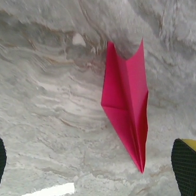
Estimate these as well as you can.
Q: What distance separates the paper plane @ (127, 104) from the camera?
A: That's 307 millimetres.
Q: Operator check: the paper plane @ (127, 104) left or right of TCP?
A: right
